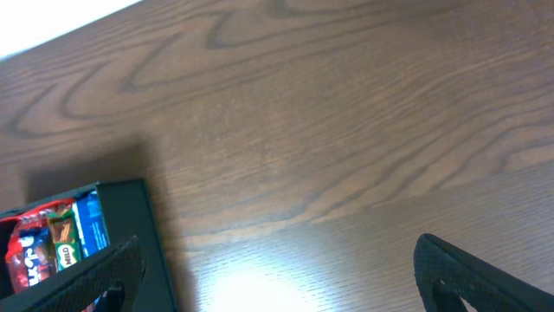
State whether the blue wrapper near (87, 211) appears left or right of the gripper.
left
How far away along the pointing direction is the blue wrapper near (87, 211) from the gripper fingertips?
18.3cm
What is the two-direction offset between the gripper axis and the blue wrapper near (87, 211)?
left by 21.0cm, then down by 11.5cm
